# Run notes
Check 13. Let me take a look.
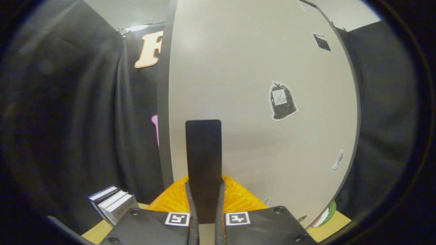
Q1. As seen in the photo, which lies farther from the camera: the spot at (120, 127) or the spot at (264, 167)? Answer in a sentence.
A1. When the spot at (120, 127) and the spot at (264, 167) are compared by camera distance, the farther is the spot at (120, 127).

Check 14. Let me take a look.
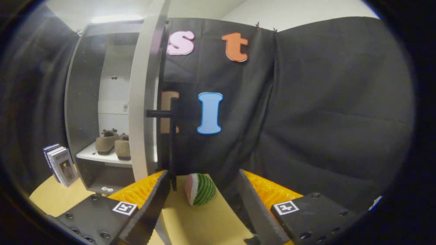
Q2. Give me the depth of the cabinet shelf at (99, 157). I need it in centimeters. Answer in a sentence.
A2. The cabinet shelf at (99, 157) appears at a camera distance of 37.7 centimeters.

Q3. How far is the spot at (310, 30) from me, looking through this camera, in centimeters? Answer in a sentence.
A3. From the lens, the spot at (310, 30) is about 53.8 centimeters away.

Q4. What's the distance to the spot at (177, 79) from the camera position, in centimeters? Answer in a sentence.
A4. The spot at (177, 79) has a depth from the camera of 78.1 centimeters.

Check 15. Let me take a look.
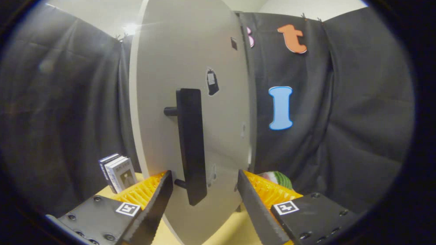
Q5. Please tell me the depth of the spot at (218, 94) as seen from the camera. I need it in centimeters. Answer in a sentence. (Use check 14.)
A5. The distance from the camera to the spot at (218, 94) is 83.9 centimeters.

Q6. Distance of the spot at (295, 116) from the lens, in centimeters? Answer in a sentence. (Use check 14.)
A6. The spot at (295, 116) has a depth from the camera of 69.8 centimeters.

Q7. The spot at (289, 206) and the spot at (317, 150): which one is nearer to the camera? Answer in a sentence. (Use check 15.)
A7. Of the spot at (289, 206) and the spot at (317, 150), the lower depth value goes to the spot at (289, 206).

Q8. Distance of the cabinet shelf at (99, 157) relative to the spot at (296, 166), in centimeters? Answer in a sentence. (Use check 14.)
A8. The Euclidean distance from the spot at (296, 166) to the cabinet shelf at (99, 157) measures 90.9 centimeters.

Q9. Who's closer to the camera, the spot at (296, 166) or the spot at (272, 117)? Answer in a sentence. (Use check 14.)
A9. The nearer to the camera, of the spot at (296, 166) and the spot at (272, 117), is the spot at (296, 166).

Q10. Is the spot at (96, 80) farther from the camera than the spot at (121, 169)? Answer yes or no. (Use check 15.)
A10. Yes.

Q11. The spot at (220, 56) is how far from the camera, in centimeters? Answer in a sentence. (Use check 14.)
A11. From where the picture was taken, the spot at (220, 56) is about 78.5 centimeters away.

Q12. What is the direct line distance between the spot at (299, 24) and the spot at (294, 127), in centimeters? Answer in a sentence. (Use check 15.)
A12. The spot at (299, 24) and the spot at (294, 127) sit about 77.6 centimeters from each other.

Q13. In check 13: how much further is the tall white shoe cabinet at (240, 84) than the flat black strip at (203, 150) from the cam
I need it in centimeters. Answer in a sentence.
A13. The difference in camera distance, the tall white shoe cabinet at (240, 84) minus the flat black strip at (203, 150), is 3.2 centimeters.

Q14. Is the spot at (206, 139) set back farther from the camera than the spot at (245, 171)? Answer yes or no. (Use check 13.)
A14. No.

